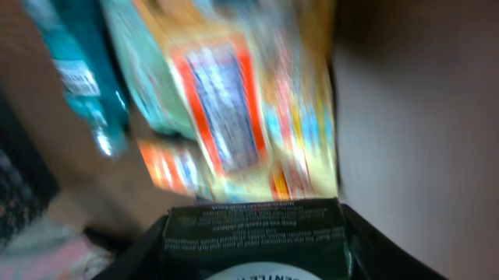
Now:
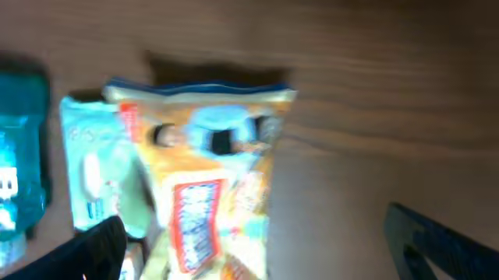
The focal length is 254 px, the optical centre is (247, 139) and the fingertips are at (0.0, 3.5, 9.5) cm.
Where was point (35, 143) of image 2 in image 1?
[99, 48]
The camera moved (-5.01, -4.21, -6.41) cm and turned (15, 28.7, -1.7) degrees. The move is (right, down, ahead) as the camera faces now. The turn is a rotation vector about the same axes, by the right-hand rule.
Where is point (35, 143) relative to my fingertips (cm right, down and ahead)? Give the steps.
Match in image 1: (99, 48)
Lens distortion: small
Corrected for the turn = (99, 48) rotated by (-15, -28.7, 1.7) degrees = (-138, 78)
Disparity in x = -138 − 35 = -173 px
Pixels from centre = -138 − 247 = -385 px
Depth = (focal length × move right − pixels from centre × move ahead) ÷ disparity = (254 × (-5.01) − (-385) × (-6.41)) ÷ (-173) = (-1272.54 − 2467.85) ÷ (-173) = -3740.39 ÷ (-173) = 21.6 cm
Right of the camera ≈ -18.3 cm
Down from the camera ≈ 0.4 cm
Offset = (right, down, depth) − fingertips = (-18.3, 0.4, 21.6) − (0.0, 3.5, 9.5) = (-18.3, -3.1, 12.1) cm
Between the fingers? no
